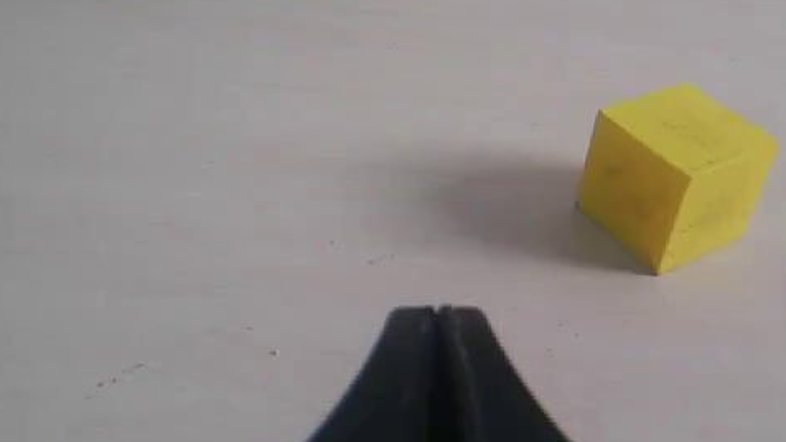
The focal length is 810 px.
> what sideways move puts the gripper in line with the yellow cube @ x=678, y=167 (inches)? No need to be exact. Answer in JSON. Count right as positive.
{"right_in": 4}
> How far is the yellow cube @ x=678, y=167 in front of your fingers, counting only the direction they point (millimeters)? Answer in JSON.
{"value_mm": 228}
